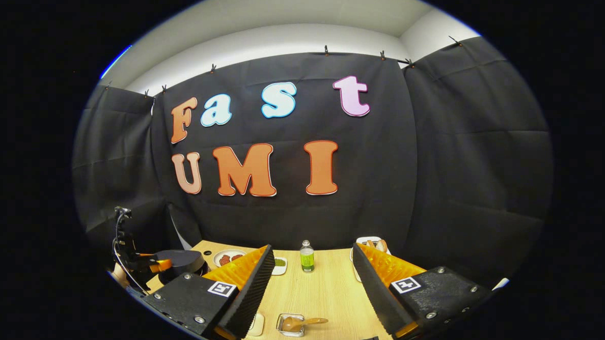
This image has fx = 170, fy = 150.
Input: What is the depth value of the spot at (296, 73)? I need it in m. Leave out the unit.
Output: 0.779
Input: Estimate the distance from the camera to the spot at (361, 122). I need it in m. Leave out the unit.
Output: 0.782
Input: Quick one: depth of the spot at (379, 207)? I need it in m. Leave out the unit.
Output: 0.808
Input: Compute the depth of the spot at (338, 192) in camera coordinates. I need it in m. Leave out the unit.
Output: 0.825
Input: The spot at (282, 156) is how far from the camera? I need it in m. Leave out the unit.
Output: 0.832
Input: please estimate depth for the spot at (330, 131)
I need it in m. Leave out the unit.
Output: 0.799
Input: How far away does the spot at (412, 166) sit from the point where this was shot? I need it in m. Leave out the unit.
Output: 0.765
